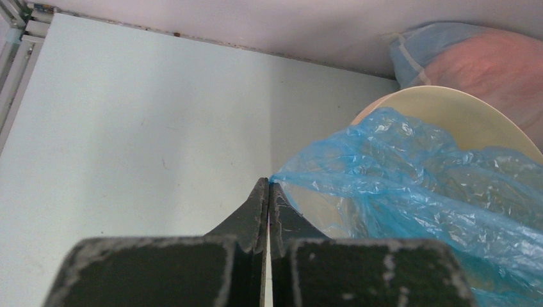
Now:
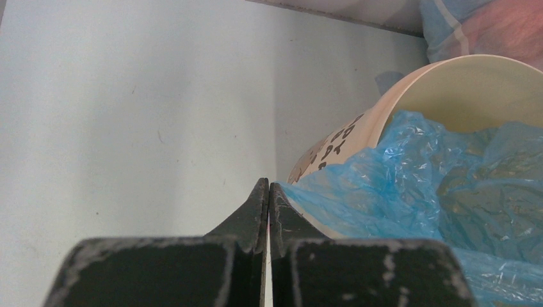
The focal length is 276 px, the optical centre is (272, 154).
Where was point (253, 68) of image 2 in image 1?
[248, 105]
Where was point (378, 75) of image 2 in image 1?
[359, 112]
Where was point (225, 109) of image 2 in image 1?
[223, 140]
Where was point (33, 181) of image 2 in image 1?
[46, 201]
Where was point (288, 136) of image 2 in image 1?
[279, 164]
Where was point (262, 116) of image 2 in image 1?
[256, 146]
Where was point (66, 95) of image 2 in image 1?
[83, 126]
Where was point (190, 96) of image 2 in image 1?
[192, 128]
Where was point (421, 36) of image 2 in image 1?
[394, 78]
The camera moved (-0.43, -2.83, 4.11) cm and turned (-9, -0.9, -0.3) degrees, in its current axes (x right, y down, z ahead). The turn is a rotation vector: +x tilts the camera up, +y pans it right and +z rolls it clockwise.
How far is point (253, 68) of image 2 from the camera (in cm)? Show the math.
In image 1: (248, 105)
Lens distortion: small
Corrected for the turn = (248, 105) rotated by (9, 0.9, 0.3) degrees = (252, 59)
Shift in y = 59 - 68 = -9 px, too small to triangulate
Depth ≈ 41.9 cm
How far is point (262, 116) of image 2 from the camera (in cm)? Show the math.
In image 1: (256, 146)
Lens distortion: small
Corrected for the turn = (256, 146) rotated by (9, 0.9, 0.3) degrees = (260, 102)
Shift in y = 102 - 116 = -14 px
Pixels from centre = 102 - 154 = -52 px
Depth = (focal length * move down - pixels from centre * move ahead) / shift = (276 * (-2.83) - (-52) * 4.11) / (-14) = (-781.08 - (-213.72)) / (-14) = -567.36 / (-14) = 40.5 cm
